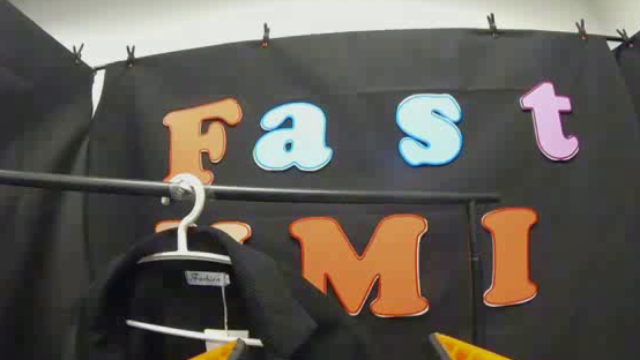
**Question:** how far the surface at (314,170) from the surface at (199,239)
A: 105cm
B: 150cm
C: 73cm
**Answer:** C

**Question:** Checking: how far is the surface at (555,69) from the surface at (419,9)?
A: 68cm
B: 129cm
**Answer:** B

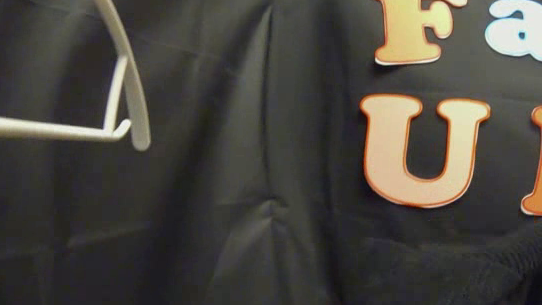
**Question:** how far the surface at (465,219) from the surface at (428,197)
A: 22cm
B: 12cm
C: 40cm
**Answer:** B

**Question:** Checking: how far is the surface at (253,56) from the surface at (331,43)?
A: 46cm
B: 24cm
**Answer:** B

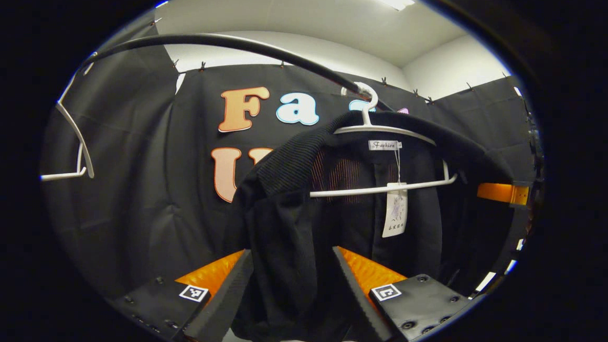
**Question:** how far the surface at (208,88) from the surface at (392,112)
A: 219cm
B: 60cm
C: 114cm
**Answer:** C

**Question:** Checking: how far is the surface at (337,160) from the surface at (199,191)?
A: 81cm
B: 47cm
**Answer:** A

